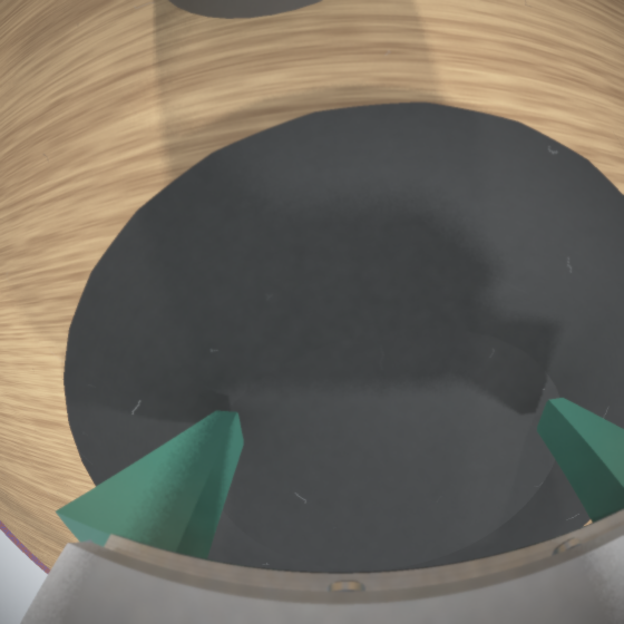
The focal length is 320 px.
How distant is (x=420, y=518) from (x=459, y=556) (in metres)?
0.050

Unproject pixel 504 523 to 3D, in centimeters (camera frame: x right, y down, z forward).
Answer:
(8.7, 9.6, 10.7)

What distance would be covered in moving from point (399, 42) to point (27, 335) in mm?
153

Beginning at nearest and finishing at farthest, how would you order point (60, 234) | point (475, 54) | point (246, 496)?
point (475, 54) < point (60, 234) < point (246, 496)

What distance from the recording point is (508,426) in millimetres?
86

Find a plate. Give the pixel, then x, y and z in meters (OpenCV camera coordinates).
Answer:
(363, 333), at (0.012, 0.005, 0.077)

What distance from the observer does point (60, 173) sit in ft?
0.227

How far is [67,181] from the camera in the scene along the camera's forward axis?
0.230 feet

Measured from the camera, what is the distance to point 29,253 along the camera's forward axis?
7.9 cm

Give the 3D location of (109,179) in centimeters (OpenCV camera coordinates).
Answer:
(-5.4, -3.5, 7.0)

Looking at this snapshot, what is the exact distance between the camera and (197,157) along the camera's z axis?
0.068 m

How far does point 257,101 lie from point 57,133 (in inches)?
2.51

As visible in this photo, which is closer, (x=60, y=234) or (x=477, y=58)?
(x=477, y=58)

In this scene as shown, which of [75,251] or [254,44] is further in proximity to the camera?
[75,251]

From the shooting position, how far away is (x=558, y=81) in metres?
0.052

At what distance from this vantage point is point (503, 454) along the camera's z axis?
0.090 metres

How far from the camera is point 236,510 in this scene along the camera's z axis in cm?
10.8
